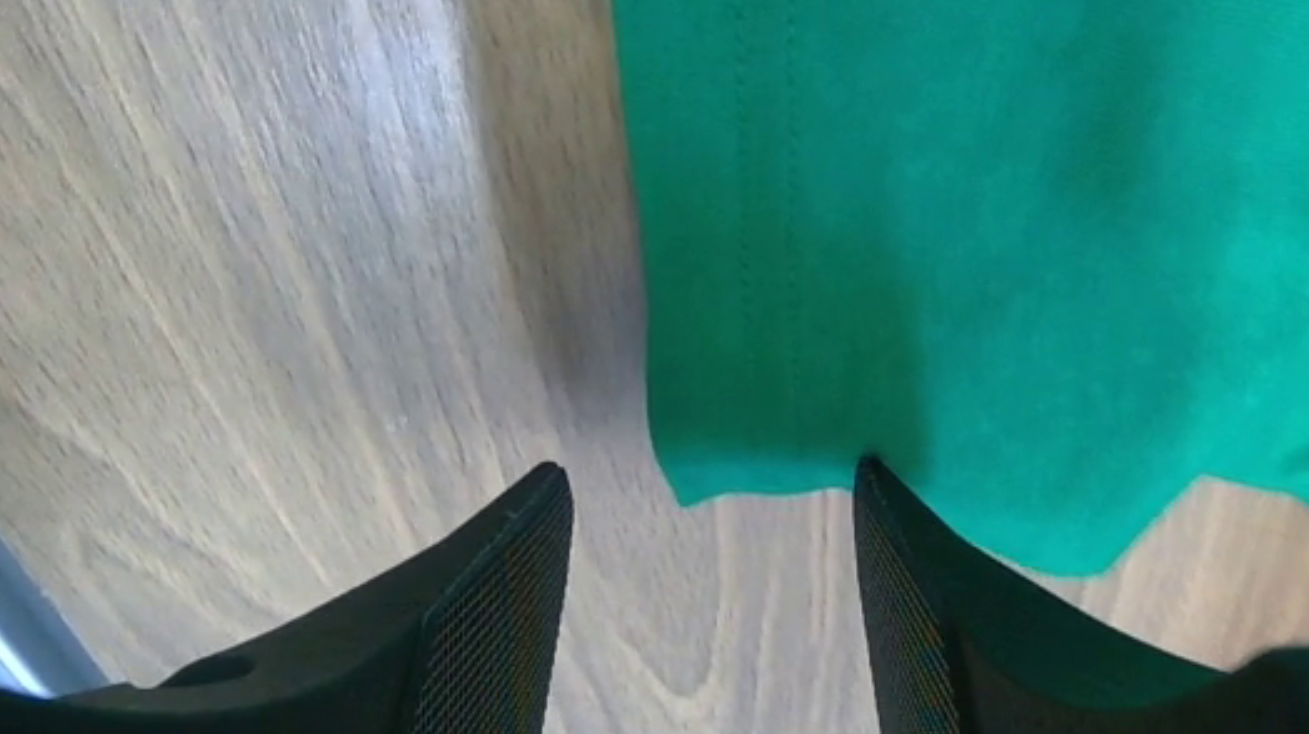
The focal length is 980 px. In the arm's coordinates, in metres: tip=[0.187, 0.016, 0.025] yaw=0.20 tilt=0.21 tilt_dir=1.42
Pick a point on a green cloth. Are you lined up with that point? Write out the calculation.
Green cloth: at (1080, 91)
Going straight down, the gripper lands at: (702, 416)
Error right in the picture ~ 0.052 m
Error up in the picture ~ 0.054 m
Picture right, in the arm's axes = (cos(yaw), sin(yaw)) = (cos(0.20), sin(0.20)) = (0.980, 0.199)
Picture up, in the arm's axes = (-sin(yaw), cos(yaw)) = (-0.199, 0.980)
Move = error right * picture right + error up * picture up = 0.052 * (0.980, 0.199) + 0.054 * (-0.199, 0.980) = (0.040, 0.063) m
Goal = tip + move = (0.187, 0.016) + (0.040, 0.063) = (0.227, 0.079) m
Distance to move = sqrt(0.040**2 + 0.063**2) = 0.075 m
Lined up (within 0.02 m)? 0.075 >= 0.02, so no
